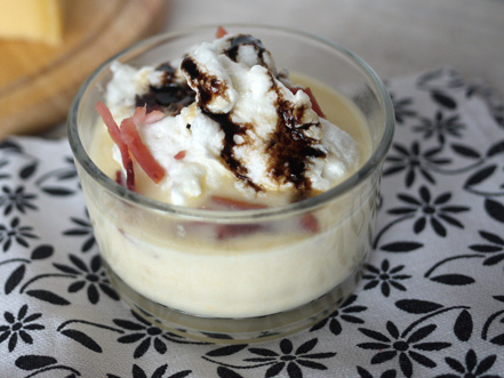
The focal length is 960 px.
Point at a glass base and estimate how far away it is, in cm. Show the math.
Pixel: (234, 324)
Opposite edges: (118, 292), (330, 313)
Apparent size = √((330 - 118)² + (313 - 292)²) = 213 px
Real size ≈ 6.1 cm
Distance from the camera = focal length · real size / apparent size = 960 · 6.1 / 213 = 27.5 cm
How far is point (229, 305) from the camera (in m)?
0.27
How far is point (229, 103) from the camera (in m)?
0.26
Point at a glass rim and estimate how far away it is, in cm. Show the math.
Pixel: (233, 215)
Opposite edges: (69, 139), (393, 135)
Apparent size = √((393 - 69)² + (139 - 135)²) = 324 px
Real size ≈ 8.5 cm
Distance from the camera = focal length · real size / apparent size = 960 · 8.5 / 324 = 25.2 cm
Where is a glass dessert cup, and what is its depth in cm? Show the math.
Pixel: (239, 244)
Opposite edges: (120, 295), (390, 107)
Apparent size = √((390 - 120)² + (295 - 107)²) = 329 px
Real size ≈ 9.1 cm
Distance from the camera = focal length · real size / apparent size = 960 · 9.1 / 329 = 26.6 cm
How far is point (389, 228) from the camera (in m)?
0.31
